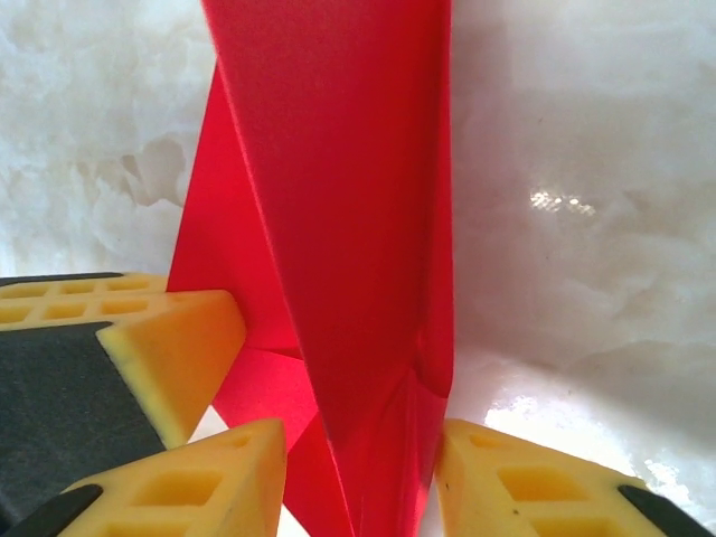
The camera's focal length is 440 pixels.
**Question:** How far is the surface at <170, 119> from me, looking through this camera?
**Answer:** 16.1 cm

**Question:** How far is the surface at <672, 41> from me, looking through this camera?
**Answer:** 8.5 cm

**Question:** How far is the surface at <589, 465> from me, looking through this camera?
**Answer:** 6.9 cm

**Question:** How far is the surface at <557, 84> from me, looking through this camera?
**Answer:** 9.6 cm

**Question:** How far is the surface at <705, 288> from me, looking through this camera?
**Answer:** 8.9 cm

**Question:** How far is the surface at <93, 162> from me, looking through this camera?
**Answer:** 19.0 cm

